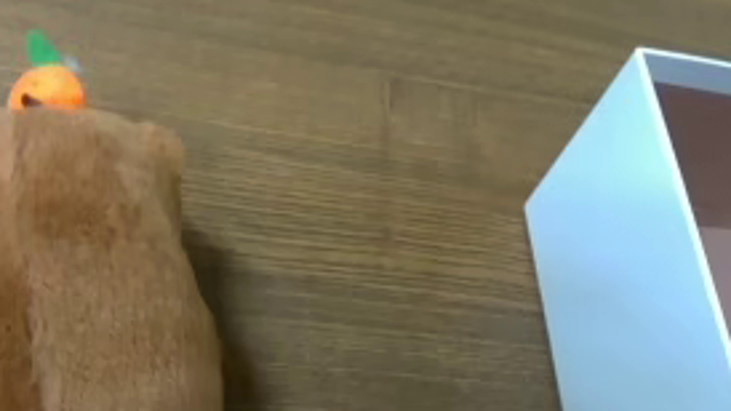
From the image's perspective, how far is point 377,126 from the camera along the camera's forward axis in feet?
1.128

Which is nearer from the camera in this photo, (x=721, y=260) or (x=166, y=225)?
(x=166, y=225)

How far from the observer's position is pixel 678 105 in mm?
291

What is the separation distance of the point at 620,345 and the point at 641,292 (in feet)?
0.064

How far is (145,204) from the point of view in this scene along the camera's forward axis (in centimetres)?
20.8

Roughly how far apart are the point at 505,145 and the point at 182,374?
19.8 centimetres

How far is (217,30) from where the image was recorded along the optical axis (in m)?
0.351

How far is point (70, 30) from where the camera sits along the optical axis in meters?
0.333

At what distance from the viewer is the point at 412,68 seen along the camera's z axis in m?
0.367

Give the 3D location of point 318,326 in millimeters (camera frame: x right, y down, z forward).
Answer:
(-15, 41, 288)

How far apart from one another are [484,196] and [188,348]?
16.8cm

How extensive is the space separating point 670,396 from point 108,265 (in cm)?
15.0

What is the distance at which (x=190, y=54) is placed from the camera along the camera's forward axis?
34.1cm

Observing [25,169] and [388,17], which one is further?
[388,17]

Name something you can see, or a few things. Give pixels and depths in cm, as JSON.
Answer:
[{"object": "plush", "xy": [41, 318], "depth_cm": 18.3}]

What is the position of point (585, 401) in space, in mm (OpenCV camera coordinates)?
(72, 64, 276)

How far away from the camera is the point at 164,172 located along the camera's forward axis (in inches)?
9.32

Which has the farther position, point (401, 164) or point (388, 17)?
point (388, 17)
